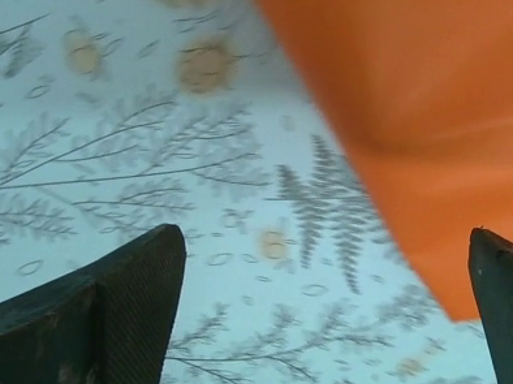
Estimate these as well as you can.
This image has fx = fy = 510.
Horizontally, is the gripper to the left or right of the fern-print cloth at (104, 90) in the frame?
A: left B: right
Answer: B
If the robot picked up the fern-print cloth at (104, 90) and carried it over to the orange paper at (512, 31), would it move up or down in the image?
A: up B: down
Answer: A
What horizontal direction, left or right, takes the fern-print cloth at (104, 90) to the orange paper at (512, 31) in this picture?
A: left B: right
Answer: B
